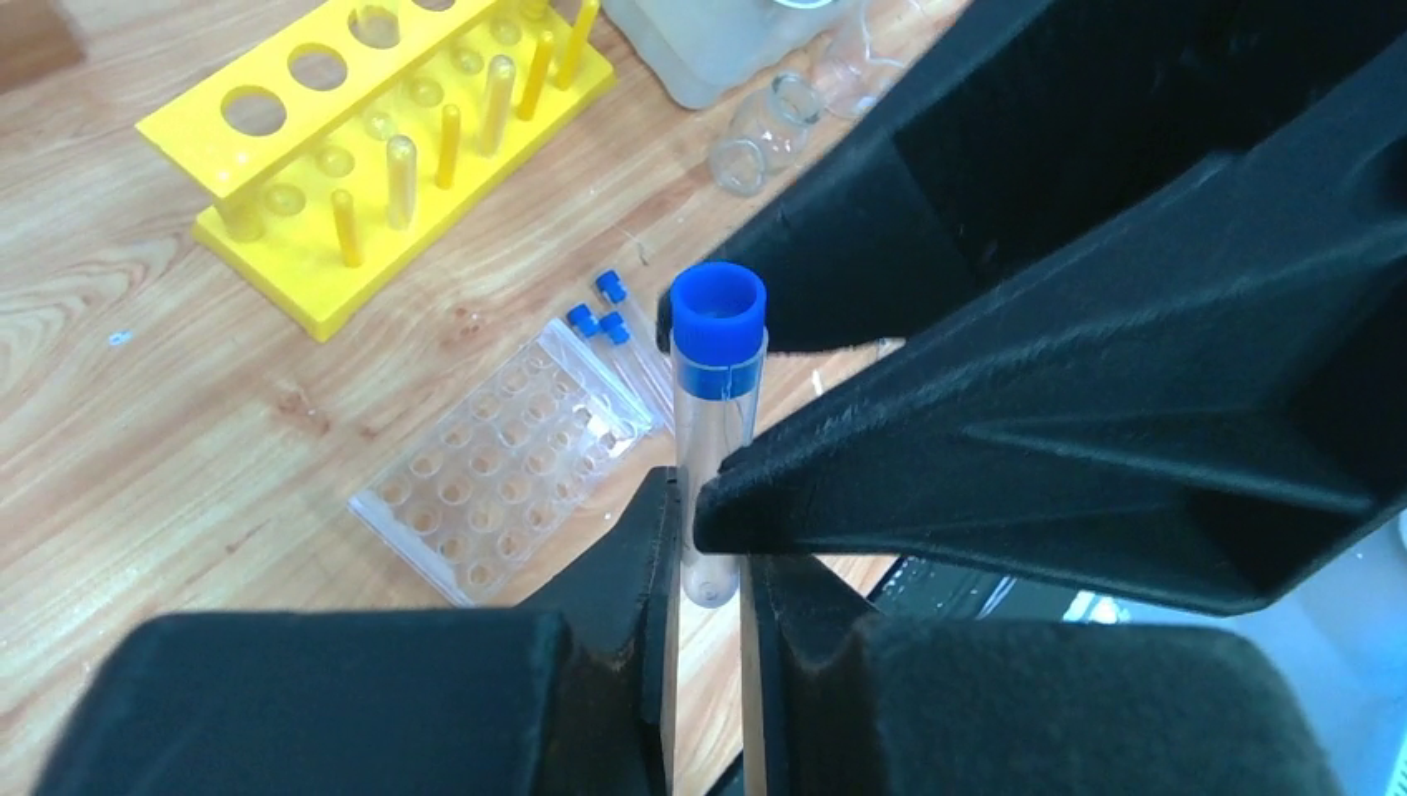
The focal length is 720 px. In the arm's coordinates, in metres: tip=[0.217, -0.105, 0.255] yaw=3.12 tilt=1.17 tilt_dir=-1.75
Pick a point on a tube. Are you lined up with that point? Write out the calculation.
Tube: at (715, 291)
Spot straight below the gripper: (712, 494)
Offset right in the image ≈ -0.020 m
Offset up in the image ≈ 0.019 m
Image right, in the arm's axes = (cos(yaw), sin(yaw)) = (cos(3.12), sin(3.12)) = (-1.000, 0.022)
Image up, in the arm's axes = (-sin(yaw), cos(yaw)) = (-0.022, -1.000)
Move = offset right * image right + offset up * image up = -0.020 * (-1.000, 0.022) + 0.019 * (-0.022, -1.000) = (0.020, -0.019) m
New position = tip + move = (0.217, -0.105) + (0.020, -0.019) = (0.237, -0.124) m
Distance to move = sqrt(0.020^2 + (-0.019)^2) = 0.028 m
Lined up (within 0.02 m)? 0.028 >= 0.02, so no
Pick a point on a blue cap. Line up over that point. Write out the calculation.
Blue cap: at (608, 282)
Spot straight below the gripper: (712, 494)
Offset right in the image ≈ 0.020 m (measured in the arm's xy plane; from this camera angle, the point appears left of the landing spot)
Offset up in the image ≈ 0.151 m
Image right, in the arm's axes = (cos(yaw), sin(yaw)) = (cos(3.12), sin(3.12)) = (-1.000, 0.022)
Image up, in the arm's axes = (-sin(yaw), cos(yaw)) = (-0.022, -1.000)
Move = offset right * image right + offset up * image up = 0.020 * (-1.000, 0.022) + 0.151 * (-0.022, -1.000) = (-0.023, -0.151) m
New position = tip + move = (0.217, -0.105) + (-0.023, -0.151) = (0.194, -0.256) m
Distance to move = sqrt((-0.023)^2 + (-0.151)^2) = 0.153 m
Lined up to begin with (within 0.02 m)? 0.153 >= 0.02, so no
